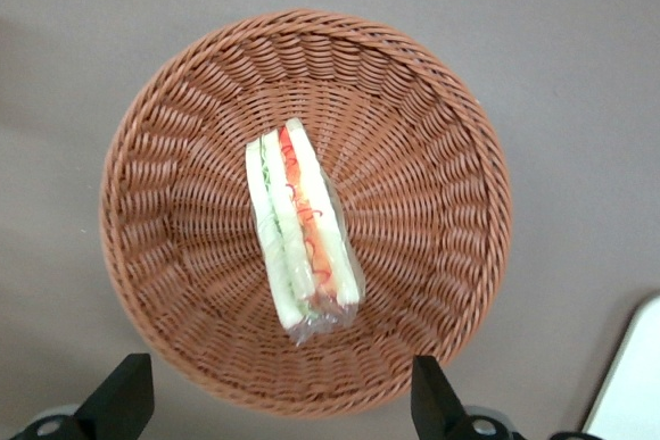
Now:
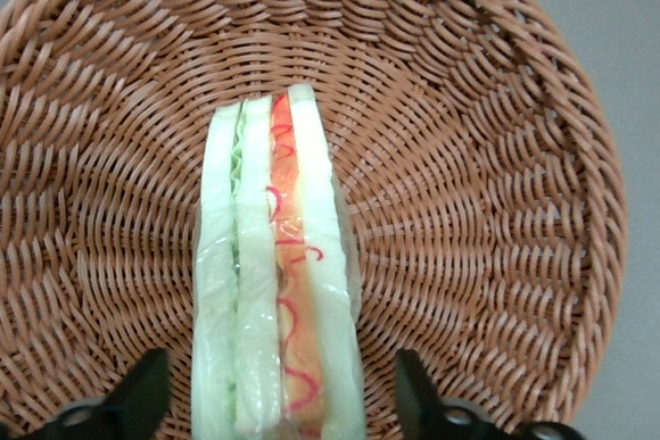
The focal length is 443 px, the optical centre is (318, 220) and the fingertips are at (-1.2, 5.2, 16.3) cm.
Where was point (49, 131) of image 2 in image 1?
[153, 181]
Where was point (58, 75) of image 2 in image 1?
[153, 148]
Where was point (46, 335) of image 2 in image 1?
[177, 303]
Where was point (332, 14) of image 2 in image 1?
[302, 69]
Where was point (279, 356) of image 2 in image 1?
[309, 265]
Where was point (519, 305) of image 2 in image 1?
[461, 221]
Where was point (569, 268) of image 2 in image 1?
[480, 191]
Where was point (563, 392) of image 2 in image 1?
[490, 267]
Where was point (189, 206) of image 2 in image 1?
[243, 206]
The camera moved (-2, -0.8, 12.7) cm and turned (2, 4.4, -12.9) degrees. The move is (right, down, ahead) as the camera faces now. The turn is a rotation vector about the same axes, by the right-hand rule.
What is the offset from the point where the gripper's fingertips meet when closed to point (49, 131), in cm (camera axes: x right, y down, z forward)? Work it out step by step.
In image 1: (153, 181)
Lens distortion: small
Without the rotation = (153, 181) rotated by (-2, -4.4, 12.9) degrees = (126, 155)
Disparity in x = 126 - 49 = 77 px
Pixels from centre = 126 - 318 = -192 px
Depth = (focal length · move right - pixels from centre · move ahead) / disparity = (443 · (-2) - (-192) · 12.7) / 77 = (-886 - (-2438.4)) / 77 = 1552.4 / 77 = 20.2 cm
Right of the camera = (x - centre x) · depth / focal length = (49 - 318) · 20.2 / 443 = -12.3 cm
Down from the camera = (y - centre y) · depth / focal length = (131 - 220) · 20.2 / 443 = -4.1 cm
Offset = (right, down, depth) - fingertips = (-12.3, -4.1, 20.2) - (-1.2, 5.2, 16.3) = (-11.1, -9.3, 3.9) cm
Between the fingers? no
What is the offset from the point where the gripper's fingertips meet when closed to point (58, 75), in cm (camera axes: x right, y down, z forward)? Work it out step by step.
In image 1: (153, 148)
Lens distortion: small
Without the rotation = (153, 148) rotated by (-2, -4.4, 12.9) degrees = (134, 122)
Disparity in x = 134 - 58 = 76 px
Pixels from centre = 134 - 318 = -184 px
Depth = (focal length · move right - pixels from centre · move ahead) / disparity = (443 · (-2) - (-184) · 12.7) / 76 = (-886 - (-2336.8)) / 76 = 1450.8 / 76 = 19.1 cm
Right of the camera = (x - centre x) · depth / focal length = (58 - 318) · 19.1 / 443 = -11.2 cm
Down from the camera = (y - centre y) · depth / focal length = (75 - 220) · 19.1 / 443 = -6.3 cm
Offset = (right, down, depth) - fingertips = (-11.2, -6.3, 19.1) - (-1.2, 5.2, 16.3) = (-10.0, -11.5, 2.8) cm
Between the fingers? no
